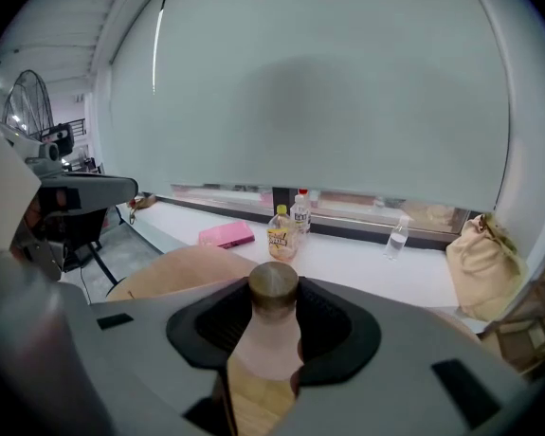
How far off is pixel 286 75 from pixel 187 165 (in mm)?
663

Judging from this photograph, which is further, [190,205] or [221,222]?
[190,205]

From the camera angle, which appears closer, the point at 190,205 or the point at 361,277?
the point at 361,277

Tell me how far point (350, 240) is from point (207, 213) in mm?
839

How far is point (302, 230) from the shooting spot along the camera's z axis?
1.734 ft

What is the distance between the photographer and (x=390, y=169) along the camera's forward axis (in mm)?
349

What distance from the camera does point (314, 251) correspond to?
538 mm

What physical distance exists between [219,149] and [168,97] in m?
0.523

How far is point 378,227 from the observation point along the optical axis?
54.1 centimetres

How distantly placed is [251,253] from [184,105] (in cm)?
78.8

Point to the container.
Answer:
[274,290]

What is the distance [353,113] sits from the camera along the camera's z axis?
0.323 m

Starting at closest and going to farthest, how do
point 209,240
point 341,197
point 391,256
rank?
point 391,256 → point 209,240 → point 341,197

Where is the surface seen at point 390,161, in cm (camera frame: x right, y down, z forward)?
(35.7, -16.6, 34.0)

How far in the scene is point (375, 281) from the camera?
0.387 meters

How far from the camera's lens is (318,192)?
2.436ft

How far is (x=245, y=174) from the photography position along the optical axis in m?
0.569

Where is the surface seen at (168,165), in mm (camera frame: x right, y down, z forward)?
(-691, -335, 789)
